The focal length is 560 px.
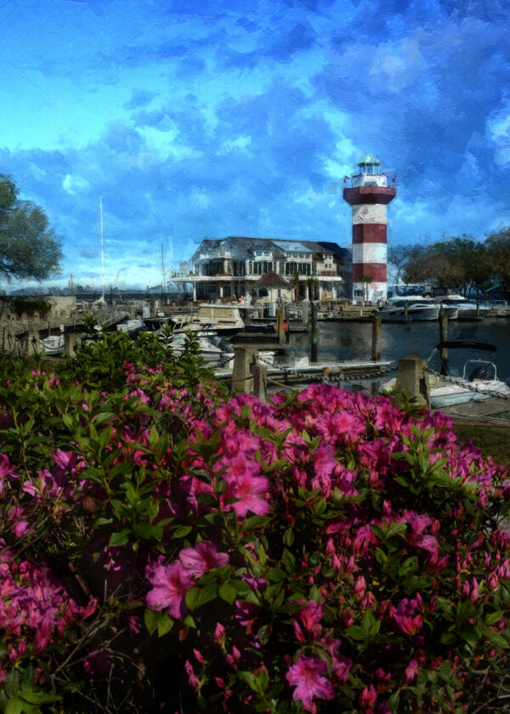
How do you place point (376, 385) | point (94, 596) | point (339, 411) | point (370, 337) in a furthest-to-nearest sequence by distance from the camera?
point (370, 337), point (376, 385), point (339, 411), point (94, 596)

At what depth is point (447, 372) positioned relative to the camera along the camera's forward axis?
2391 cm

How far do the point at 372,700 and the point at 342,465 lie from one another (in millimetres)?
861

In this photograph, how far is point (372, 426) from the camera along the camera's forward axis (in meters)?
2.89

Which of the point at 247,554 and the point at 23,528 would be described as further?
the point at 23,528

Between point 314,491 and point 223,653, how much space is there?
619mm

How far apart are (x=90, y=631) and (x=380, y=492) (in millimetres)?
1213

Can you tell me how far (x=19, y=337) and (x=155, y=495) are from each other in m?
30.1

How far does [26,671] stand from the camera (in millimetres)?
1740

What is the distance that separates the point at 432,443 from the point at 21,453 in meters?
1.97

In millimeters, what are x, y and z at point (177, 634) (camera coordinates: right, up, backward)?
(-287, -1024, -2068)

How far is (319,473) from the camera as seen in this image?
2162 millimetres

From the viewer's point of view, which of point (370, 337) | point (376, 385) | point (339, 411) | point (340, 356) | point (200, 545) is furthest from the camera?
point (370, 337)

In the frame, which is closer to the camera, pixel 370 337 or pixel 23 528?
pixel 23 528

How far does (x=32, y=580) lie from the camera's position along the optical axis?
2205mm

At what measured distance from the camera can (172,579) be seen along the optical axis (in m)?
1.77

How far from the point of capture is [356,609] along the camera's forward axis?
6.30 feet

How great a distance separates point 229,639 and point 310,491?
22.5 inches

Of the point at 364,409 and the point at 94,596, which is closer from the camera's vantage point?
the point at 94,596

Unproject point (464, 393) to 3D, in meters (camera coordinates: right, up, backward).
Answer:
(5.78, -1.00, -15.47)

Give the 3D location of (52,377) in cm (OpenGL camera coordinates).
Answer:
(-147, -15, -405)

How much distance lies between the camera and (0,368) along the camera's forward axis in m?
4.89

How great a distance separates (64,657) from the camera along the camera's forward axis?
2021 mm
